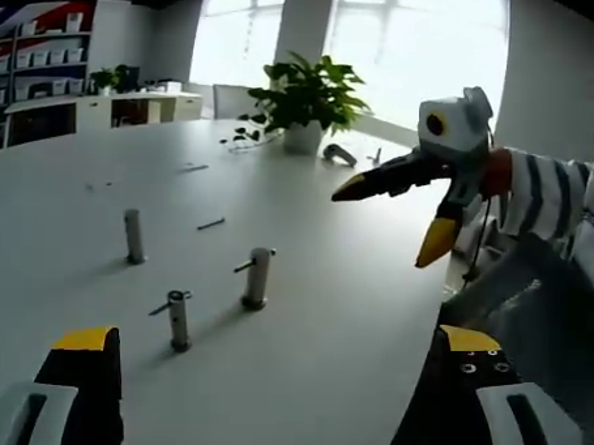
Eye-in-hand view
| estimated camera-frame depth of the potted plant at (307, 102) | 84cm |
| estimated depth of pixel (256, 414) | 17cm |
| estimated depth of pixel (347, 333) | 27cm |
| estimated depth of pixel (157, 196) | 45cm |
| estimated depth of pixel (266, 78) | 298cm |
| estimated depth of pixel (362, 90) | 237cm |
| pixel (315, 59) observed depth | 246cm |
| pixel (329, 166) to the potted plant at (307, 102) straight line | 22cm |
